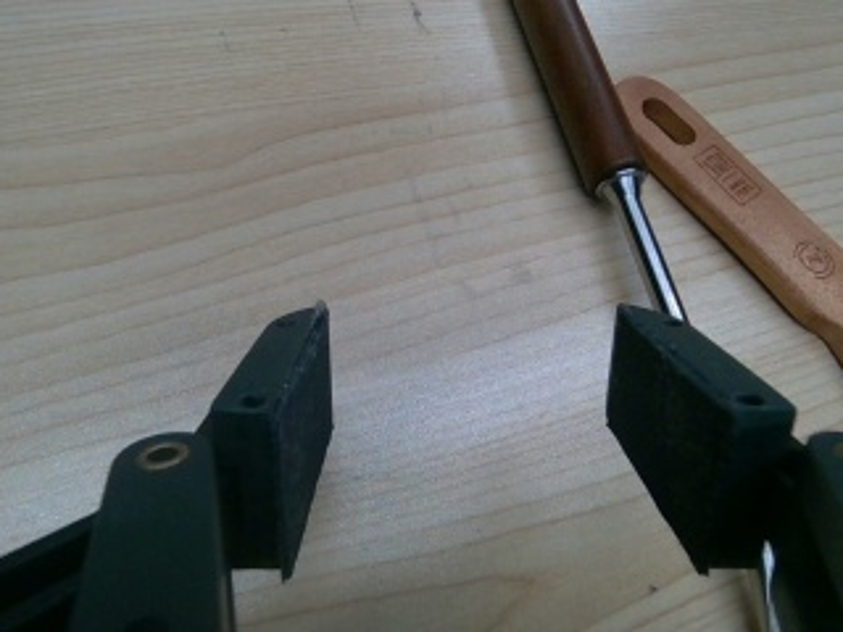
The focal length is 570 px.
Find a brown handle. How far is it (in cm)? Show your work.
Pixel: (580, 85)
Endpoints: (552, 98), (606, 77)
Apparent span = √((606 − 552)² + (98 − 77)²) = 58 px
Physical span ≈ 1.6 cm
Distance from the camera = focal length × physical span / apparent span = 570 × 1.6 / 58 = 15.7 cm
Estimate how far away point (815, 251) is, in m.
0.160
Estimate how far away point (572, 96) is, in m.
0.168
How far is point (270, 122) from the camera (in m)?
0.167
